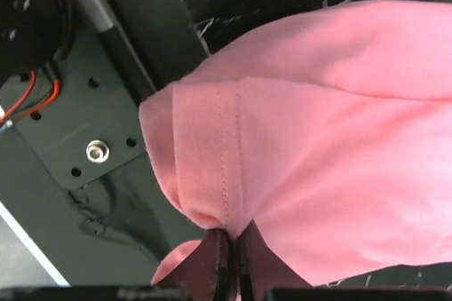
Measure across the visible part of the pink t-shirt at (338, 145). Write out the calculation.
Actual size: about 16.6 cm
Edge pixels: (323, 10), (353, 274)
Size in the image = sqrt((353 - 323)^2 + (274 - 10)^2) = 266 px
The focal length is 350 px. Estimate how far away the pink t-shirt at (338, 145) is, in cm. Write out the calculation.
Distance = focal length * actual size / size in the image = 350 * 16.6 / 266 = 21.8 cm
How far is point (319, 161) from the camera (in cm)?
20.2
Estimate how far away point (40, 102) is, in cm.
20.3
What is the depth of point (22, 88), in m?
0.199
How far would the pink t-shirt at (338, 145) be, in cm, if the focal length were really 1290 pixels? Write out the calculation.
Distance = focal length * actual size / size in the image = 1290 * 16.6 / 266 = 80.5 cm
